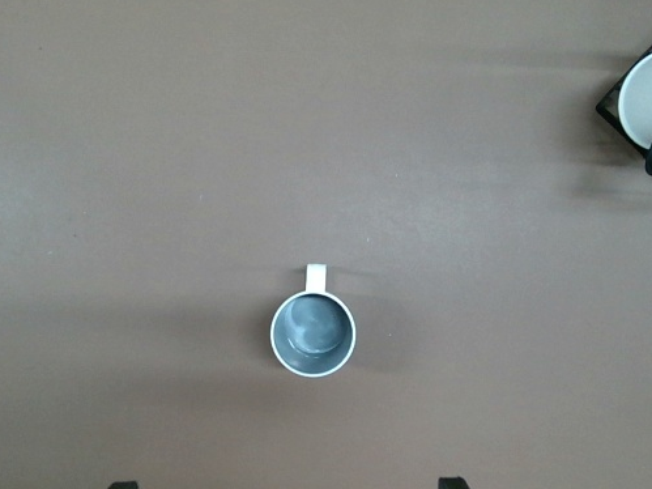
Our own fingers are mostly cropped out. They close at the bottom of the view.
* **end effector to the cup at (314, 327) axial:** 40 cm
